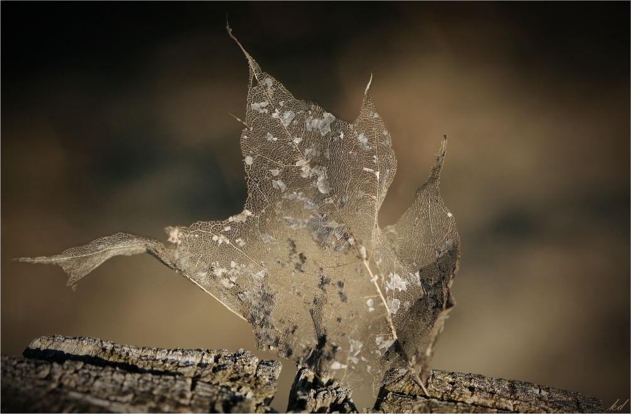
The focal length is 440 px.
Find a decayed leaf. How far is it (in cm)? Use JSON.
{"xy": [315, 243], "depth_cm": 9.2}
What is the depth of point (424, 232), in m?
0.09
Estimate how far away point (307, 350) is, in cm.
9.0
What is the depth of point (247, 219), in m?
0.10
